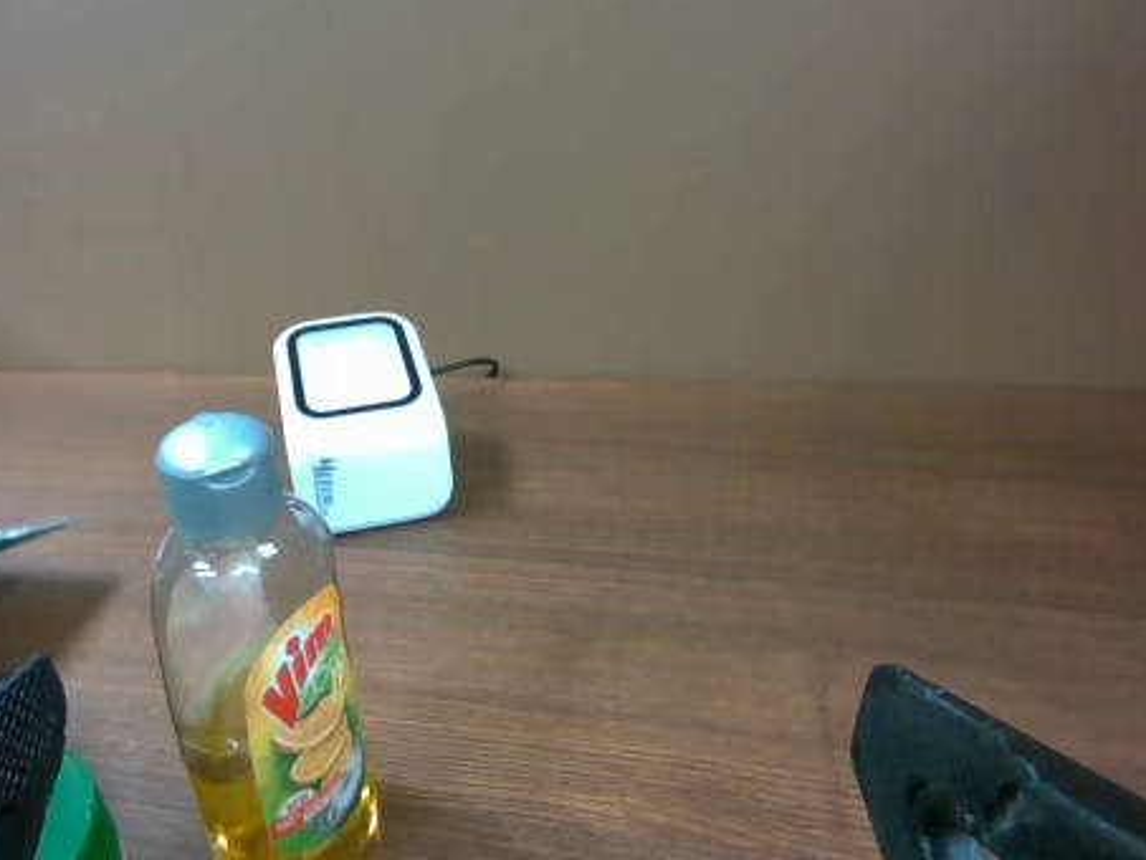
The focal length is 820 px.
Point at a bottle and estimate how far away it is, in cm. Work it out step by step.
Position in the image: (251, 643)
Endpoints: (160, 656), (342, 625)
Size in the image = √((342 - 160)² + (656 - 625)²) = 185 px
Real size ≈ 5.3 cm
Depth = focal length × real size / size in the image = 820 × 5.3 / 185 = 23.5 cm
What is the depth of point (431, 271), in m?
0.620
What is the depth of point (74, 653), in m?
0.387
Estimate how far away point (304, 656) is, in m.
0.241
